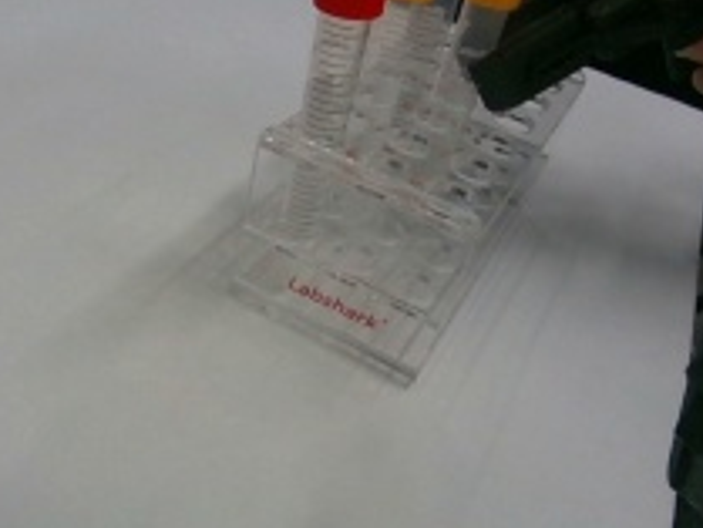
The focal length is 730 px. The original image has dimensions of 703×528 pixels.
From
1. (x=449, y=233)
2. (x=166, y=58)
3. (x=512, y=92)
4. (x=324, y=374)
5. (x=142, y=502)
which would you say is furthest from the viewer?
(x=166, y=58)

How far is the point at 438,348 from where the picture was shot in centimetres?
29.5

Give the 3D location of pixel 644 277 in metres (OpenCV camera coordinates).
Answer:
(0.137, 0.007, 0.369)

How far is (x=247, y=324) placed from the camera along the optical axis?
0.28m

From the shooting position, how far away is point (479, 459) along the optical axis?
10.00 inches

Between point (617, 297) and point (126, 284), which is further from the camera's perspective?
point (617, 297)

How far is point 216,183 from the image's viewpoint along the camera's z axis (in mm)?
347

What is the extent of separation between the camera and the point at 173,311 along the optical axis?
0.27 metres

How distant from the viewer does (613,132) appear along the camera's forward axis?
488 millimetres

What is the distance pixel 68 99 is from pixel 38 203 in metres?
0.10

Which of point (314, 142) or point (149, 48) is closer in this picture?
point (314, 142)

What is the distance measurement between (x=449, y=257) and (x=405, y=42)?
8.3 centimetres

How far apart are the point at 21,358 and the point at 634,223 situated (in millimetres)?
314

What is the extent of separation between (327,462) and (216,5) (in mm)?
378

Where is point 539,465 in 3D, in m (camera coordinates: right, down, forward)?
(0.064, 0.070, 0.259)

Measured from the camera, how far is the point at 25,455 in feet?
0.69

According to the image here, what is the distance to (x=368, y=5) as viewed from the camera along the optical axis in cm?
21.9

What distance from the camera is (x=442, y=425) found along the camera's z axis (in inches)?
10.35

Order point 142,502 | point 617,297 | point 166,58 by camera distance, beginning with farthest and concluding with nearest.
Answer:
point 166,58, point 617,297, point 142,502

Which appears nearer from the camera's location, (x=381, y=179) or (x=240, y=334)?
(x=381, y=179)

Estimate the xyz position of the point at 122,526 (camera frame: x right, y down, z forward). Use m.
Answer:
(-0.066, 0.076, 0.200)

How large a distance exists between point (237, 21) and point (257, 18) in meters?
0.02

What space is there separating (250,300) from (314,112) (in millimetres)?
82
